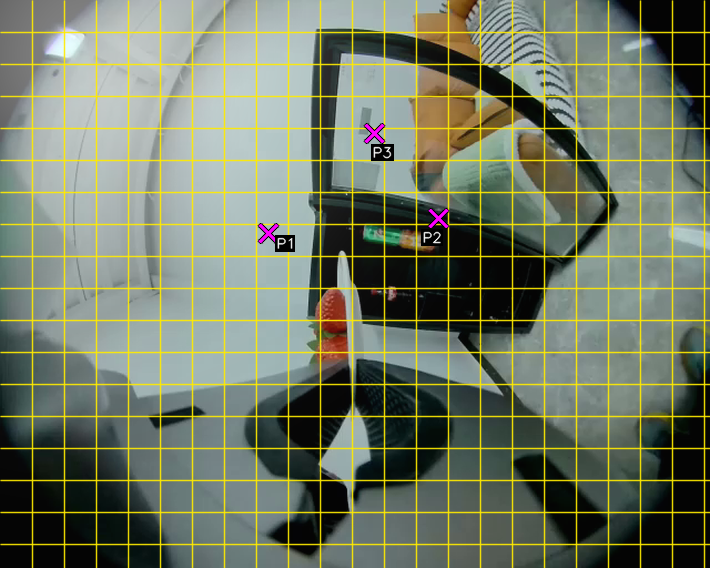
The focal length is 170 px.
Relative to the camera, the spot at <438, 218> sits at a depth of 42.0 centimetres.
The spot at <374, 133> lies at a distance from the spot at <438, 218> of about 27.0 centimetres.
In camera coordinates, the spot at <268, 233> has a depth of 88.2 centimetres.
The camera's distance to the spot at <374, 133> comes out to 28.9 centimetres.
